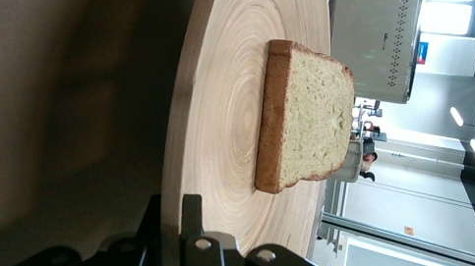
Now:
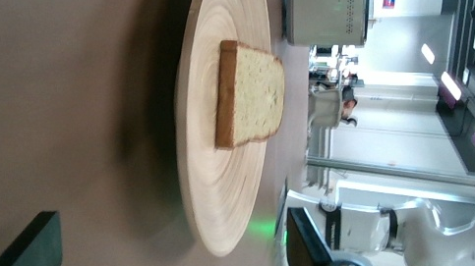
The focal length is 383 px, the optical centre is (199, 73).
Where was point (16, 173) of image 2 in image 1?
out of view
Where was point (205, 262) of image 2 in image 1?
out of view
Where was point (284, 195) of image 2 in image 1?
hidden
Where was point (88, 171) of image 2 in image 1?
out of view
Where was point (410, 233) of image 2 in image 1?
out of view
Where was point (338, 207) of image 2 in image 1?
out of view
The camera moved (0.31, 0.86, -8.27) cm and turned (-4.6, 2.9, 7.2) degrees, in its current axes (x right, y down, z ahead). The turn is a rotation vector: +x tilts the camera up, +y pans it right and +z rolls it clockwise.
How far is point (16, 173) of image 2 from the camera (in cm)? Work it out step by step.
Same point in image 1: out of view, so can't triangulate
Estimated depth ≈ 17.4 cm
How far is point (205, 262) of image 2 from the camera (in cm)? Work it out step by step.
Same point in image 1: out of view, so can't triangulate
Estimated depth ≈ 44.0 cm
